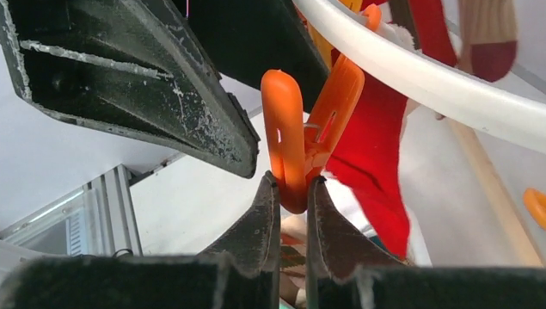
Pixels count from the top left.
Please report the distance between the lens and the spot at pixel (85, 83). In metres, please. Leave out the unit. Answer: 0.13
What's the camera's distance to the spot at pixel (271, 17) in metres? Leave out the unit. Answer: 0.14
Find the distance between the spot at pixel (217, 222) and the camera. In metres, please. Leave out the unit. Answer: 0.63
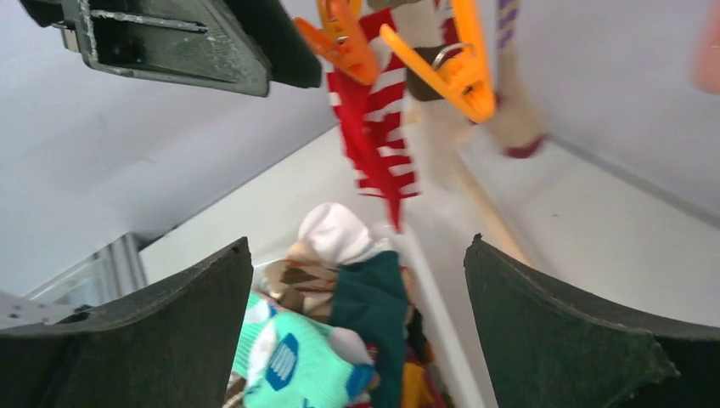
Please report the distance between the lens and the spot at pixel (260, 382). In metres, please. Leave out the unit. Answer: 0.34
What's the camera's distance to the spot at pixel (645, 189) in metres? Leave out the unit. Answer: 0.53
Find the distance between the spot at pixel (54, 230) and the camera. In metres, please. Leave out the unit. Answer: 0.66
